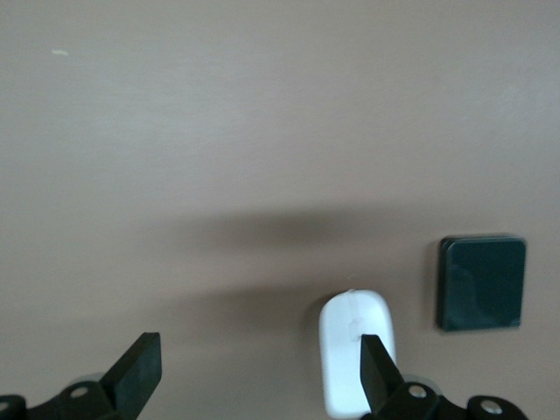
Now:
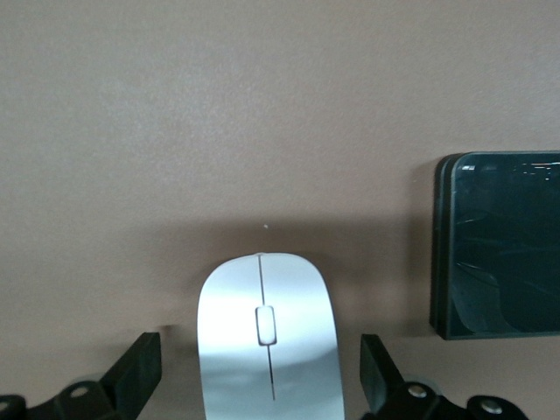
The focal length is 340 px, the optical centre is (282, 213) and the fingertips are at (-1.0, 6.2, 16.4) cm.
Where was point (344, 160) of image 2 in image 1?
[387, 240]
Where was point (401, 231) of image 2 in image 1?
[420, 274]
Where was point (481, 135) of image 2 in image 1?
[466, 225]
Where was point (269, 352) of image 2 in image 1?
[355, 345]
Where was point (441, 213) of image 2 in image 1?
[442, 267]
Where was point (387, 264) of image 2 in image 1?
[413, 291]
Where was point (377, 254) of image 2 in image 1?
[408, 286]
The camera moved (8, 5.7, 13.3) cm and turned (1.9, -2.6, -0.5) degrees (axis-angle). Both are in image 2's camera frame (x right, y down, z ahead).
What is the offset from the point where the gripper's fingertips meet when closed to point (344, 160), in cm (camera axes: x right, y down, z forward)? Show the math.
In image 1: (387, 240)
Lens distortion: small
Without the rotation = (387, 240) rotated by (-1.9, 2.6, 0.5) degrees = (404, 253)
Parallax in y = 253 - 160 = 93 px
Pixels from centre = 253 - 213 = 40 px
Depth = (focal length · move down - pixels from centre · move ahead) / parallax = (340 · 5.7 - 40 · 13.3) / 93 = (1938 - 532) / 93 = 1406 / 93 = 15.1 cm
Right of the camera = (x - centre x) · depth / focal length = (344 - 282) · 15.1 / 340 = 2.8 cm
Down from the camera = (y - centre y) · depth / focal length = (160 - 213) · 15.1 / 340 = -2.4 cm
From the fingertips = (right, down, depth) - fingertips = (2.8, -2.4, 15.1) - (-1.0, 6.2, 16.4) = (3.8, -8.6, -1.3) cm
Between the fingers? no
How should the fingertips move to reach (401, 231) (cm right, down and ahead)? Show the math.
In image 1: (420, 274)
Lens distortion: small
Without the rotation = (420, 274) rotated by (-1.9, 2.6, 0.5) degrees = (439, 288)
Parallax in y = 288 - 231 = 57 px
Pixels from centre = 288 - 213 = 75 px
Depth = (focal length · move down - pixels from centre · move ahead) / parallax = (340 · 5.7 - 75 · 13.3) / 57 = (1938 - 997.5) / 57 = 940.5 / 57 = 16.5 cm
Right of the camera = (x - centre x) · depth / focal length = (401 - 282) · 16.5 / 340 = 5.8 cm
Down from the camera = (y - centre y) · depth / focal length = (231 - 213) · 16.5 / 340 = 0.9 cm
From the fingertips = (right, down, depth) - fingertips = (5.8, 0.9, 16.5) - (-1.0, 6.2, 16.4) = (6.8, -5.3, 0.1) cm
Between the fingers? no
